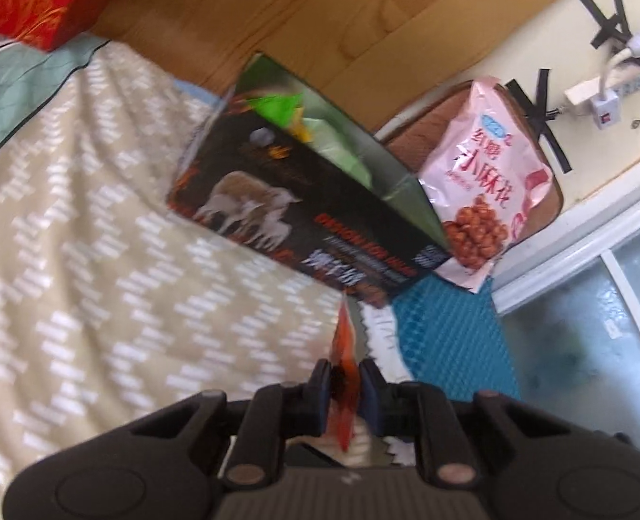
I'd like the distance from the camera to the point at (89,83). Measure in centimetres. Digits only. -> 20.2
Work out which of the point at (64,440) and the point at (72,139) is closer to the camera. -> point at (64,440)
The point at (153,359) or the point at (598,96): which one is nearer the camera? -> point at (153,359)
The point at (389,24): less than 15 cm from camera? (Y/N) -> N
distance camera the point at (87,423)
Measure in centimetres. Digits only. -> 10.9
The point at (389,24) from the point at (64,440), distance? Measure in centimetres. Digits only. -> 41.3
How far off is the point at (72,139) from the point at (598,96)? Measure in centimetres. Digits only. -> 54.6
